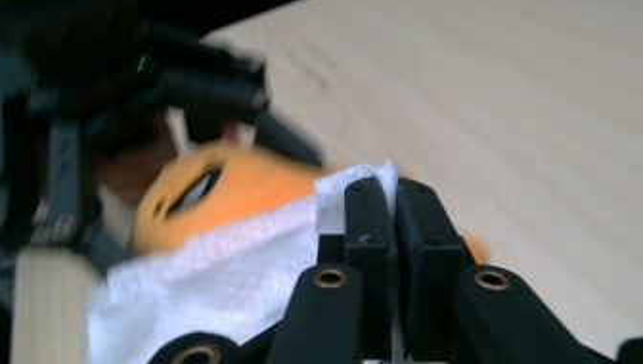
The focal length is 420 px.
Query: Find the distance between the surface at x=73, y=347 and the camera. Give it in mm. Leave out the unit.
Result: 235
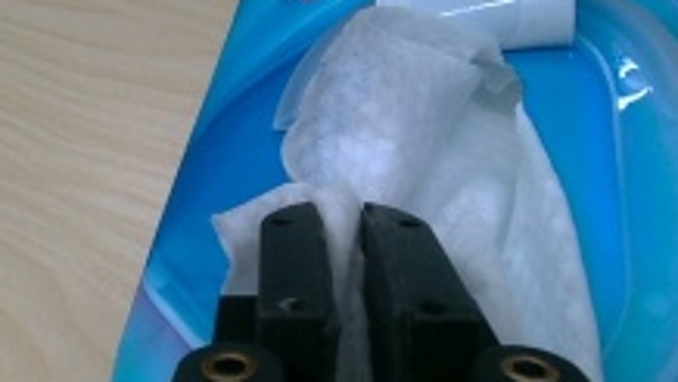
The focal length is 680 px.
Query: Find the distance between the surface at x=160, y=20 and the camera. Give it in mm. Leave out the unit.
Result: 268
